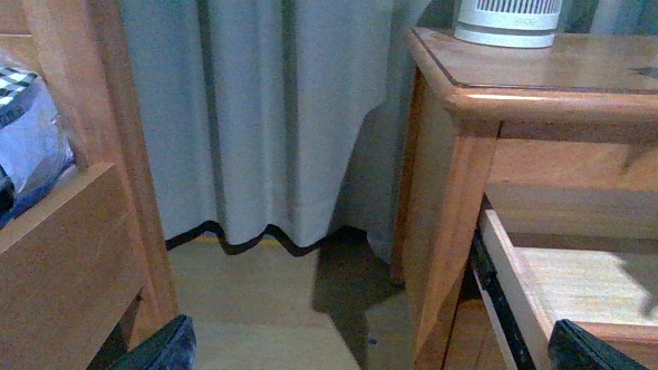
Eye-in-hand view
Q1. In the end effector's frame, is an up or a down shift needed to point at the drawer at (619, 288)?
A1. Down

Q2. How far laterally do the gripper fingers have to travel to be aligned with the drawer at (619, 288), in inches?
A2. 10.4 inches to the right

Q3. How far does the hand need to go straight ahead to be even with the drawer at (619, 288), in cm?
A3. Approx. 26.2 centimetres

